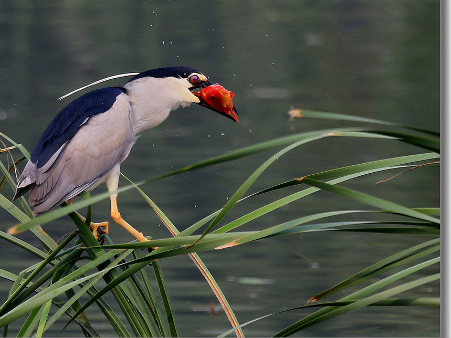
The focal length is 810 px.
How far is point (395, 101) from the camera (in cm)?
190.7
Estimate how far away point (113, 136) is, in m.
1.637
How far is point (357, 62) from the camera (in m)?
1.961
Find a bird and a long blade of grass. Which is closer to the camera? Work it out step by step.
Bird: at (105, 138), depth ≈ 162.9 cm
Long blade of grass: at (338, 303), depth ≈ 120.4 cm
Depths: 120.4 < 162.9
Closer: long blade of grass
